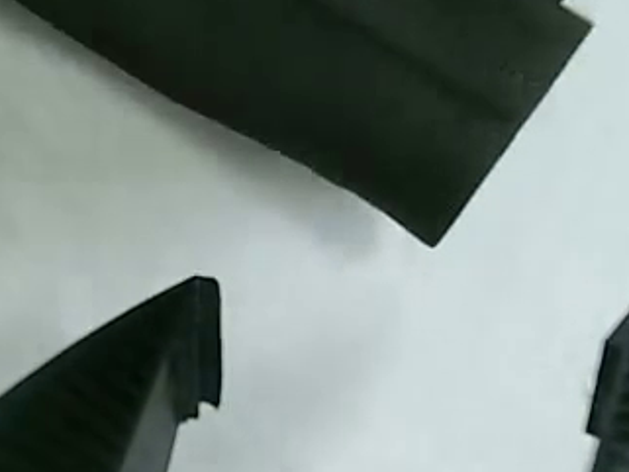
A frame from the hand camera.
The folded sleeve hem at <406, 134> is at a depth of fourteen centimetres.
In this image, the depth of pixel <53, 200> is roughly sixteen centimetres.
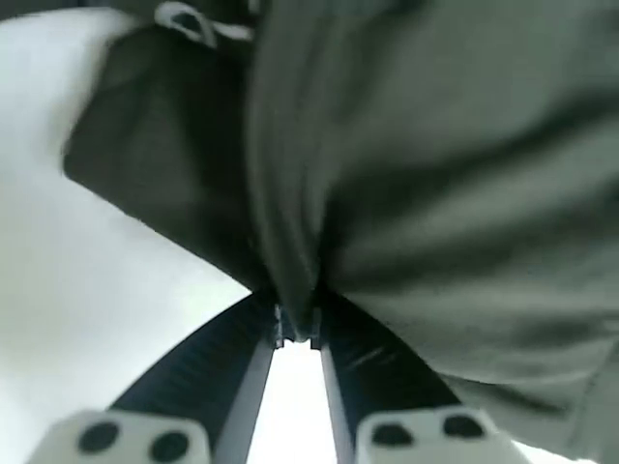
The fabric at <435, 193> is at a depth of twelve centimetres.
In this image, the depth of pixel <280, 95> is roughly eleven centimetres.
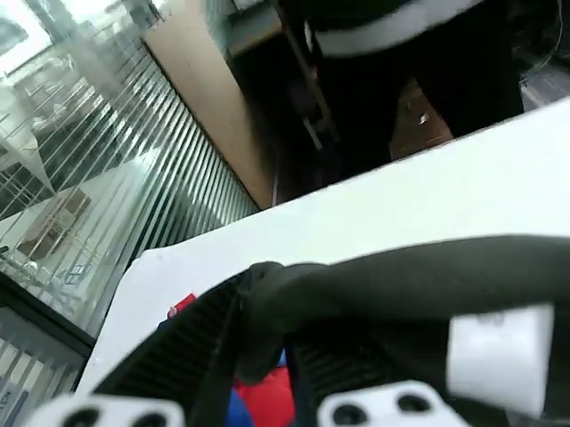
Pixel <157, 352> is at a depth of nine centimetres.
In this image, the depth of pixel <2, 276> is roughly seventy-eight centimetres.
